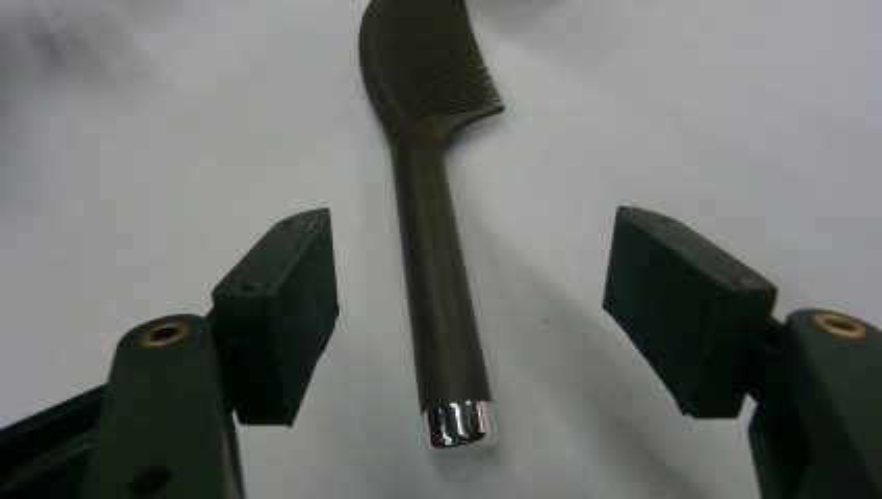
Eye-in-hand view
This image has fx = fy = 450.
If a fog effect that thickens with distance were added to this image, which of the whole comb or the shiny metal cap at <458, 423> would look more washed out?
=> the whole comb
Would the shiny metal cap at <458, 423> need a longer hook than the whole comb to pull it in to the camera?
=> no
